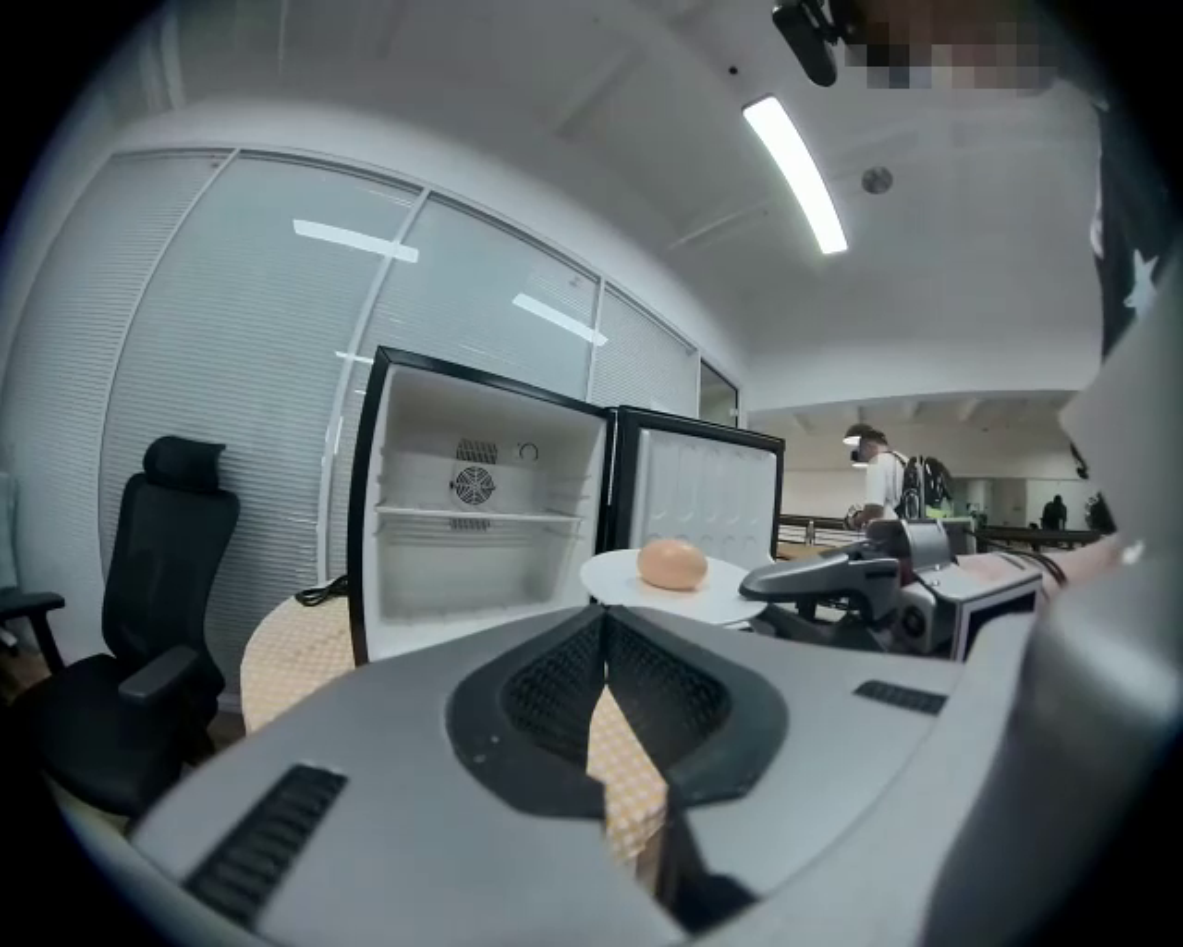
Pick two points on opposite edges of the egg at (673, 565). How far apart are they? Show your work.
True span ≈ 5.5 cm
Edges: (638, 565), (707, 565)
Apparent span = 707 - 638 = 69 px
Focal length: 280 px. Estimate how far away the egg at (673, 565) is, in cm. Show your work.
Depth = focal length · true span / apparent span = 280 · 5.5 / 69 = 22.3 cm
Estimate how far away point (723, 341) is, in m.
2.54
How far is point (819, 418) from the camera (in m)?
2.52
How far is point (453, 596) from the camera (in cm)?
54.4
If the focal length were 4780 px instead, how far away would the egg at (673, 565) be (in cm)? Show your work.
Depth = focal length · true span / apparent span = 4780 · 5.5 / 69 = 381.0 cm
